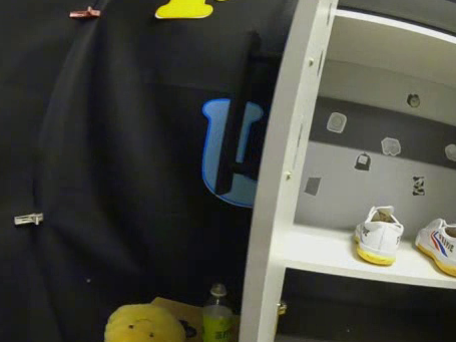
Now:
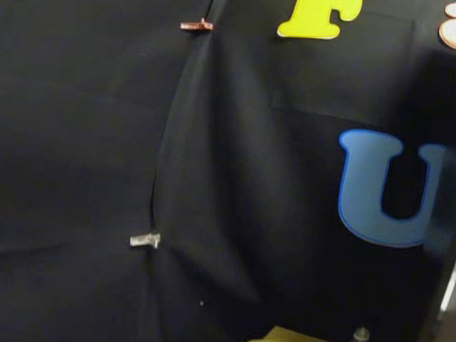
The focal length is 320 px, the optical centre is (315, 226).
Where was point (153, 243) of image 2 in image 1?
[36, 221]
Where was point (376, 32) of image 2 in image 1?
[248, 9]
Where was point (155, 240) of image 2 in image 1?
[37, 218]
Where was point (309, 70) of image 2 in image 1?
[179, 47]
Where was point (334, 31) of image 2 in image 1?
[207, 10]
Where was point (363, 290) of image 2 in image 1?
[230, 254]
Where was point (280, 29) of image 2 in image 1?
[158, 12]
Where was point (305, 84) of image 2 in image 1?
[173, 60]
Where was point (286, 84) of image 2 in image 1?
[157, 62]
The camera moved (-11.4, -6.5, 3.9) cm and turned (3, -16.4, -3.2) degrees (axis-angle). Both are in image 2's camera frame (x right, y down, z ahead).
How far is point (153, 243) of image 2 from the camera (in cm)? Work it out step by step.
Match in image 1: (36, 221)
Lens distortion: too large to triangulate
Estimated depth ≈ 78.9 cm
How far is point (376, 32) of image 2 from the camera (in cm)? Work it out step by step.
Match in image 1: (248, 9)
Lens distortion: too large to triangulate
Estimated depth ≈ 70.2 cm
